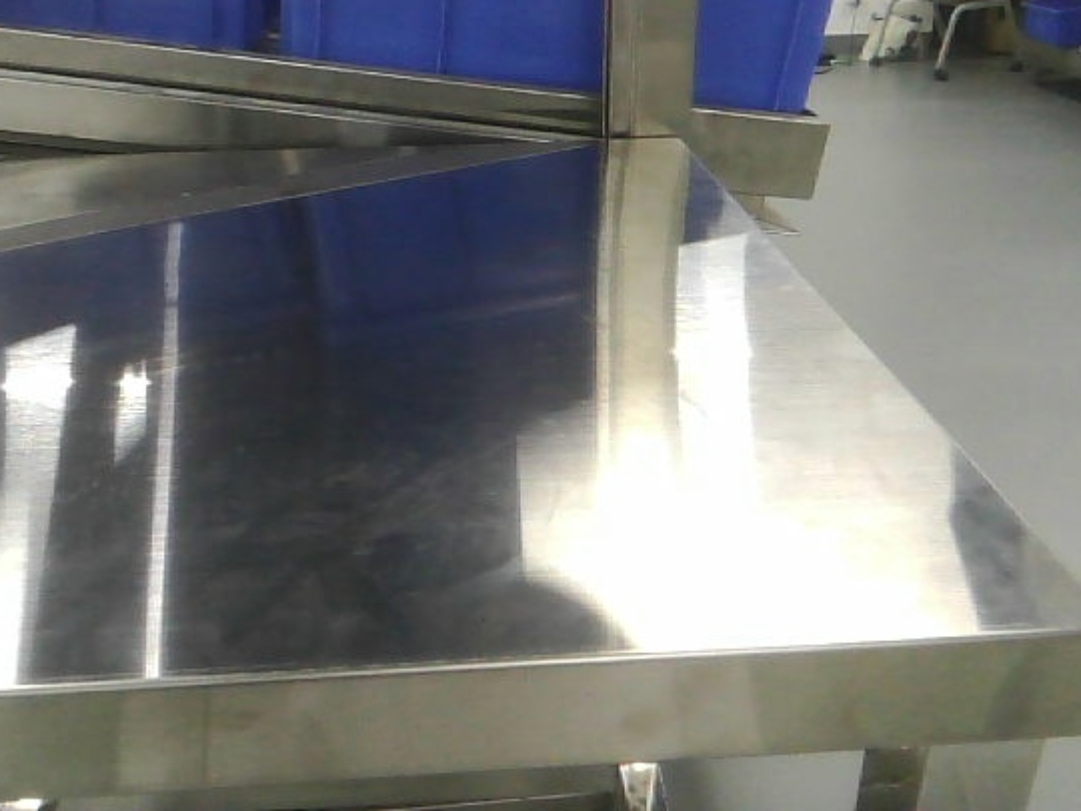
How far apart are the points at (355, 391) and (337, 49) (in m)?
0.49
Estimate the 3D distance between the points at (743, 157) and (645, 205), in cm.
11.0
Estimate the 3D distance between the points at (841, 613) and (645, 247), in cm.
54.3
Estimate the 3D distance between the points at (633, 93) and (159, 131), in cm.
36.4
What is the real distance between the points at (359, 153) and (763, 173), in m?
0.34
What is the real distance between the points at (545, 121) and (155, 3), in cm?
37.1
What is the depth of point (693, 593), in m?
0.28
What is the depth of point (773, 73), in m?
0.84
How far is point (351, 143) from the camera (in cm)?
76.5
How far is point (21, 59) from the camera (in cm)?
76.3
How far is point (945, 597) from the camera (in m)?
0.28
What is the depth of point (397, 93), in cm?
79.9
